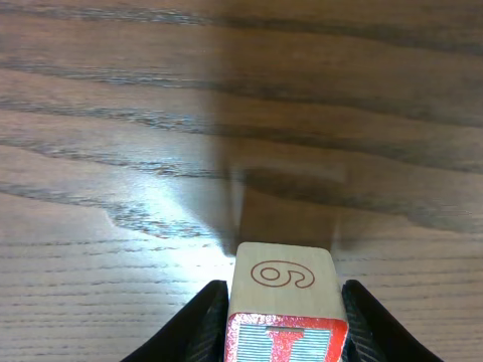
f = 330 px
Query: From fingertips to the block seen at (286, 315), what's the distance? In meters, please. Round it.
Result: 0.02 metres.
